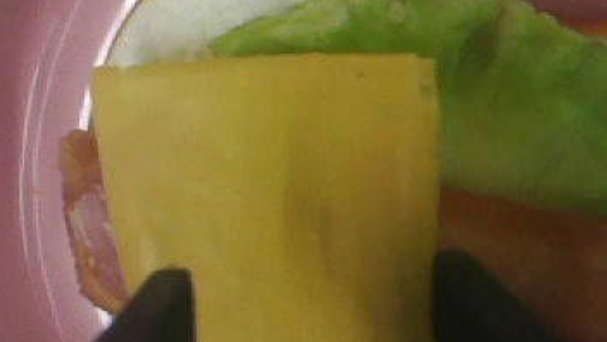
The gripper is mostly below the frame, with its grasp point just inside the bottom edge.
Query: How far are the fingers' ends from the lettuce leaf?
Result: Around 6 centimetres.
